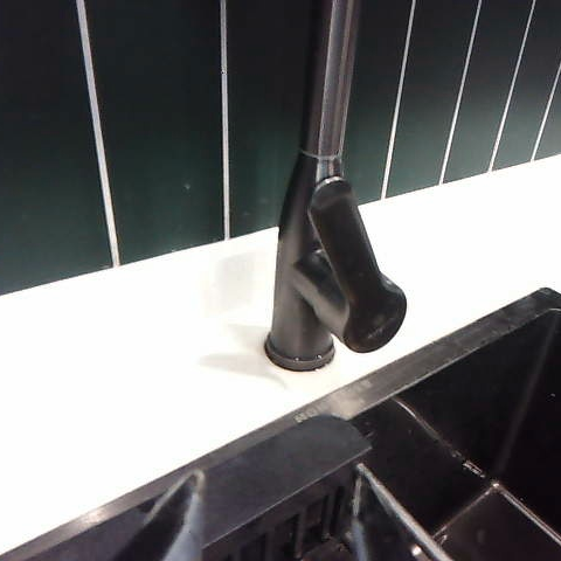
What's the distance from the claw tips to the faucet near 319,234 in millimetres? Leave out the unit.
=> 155
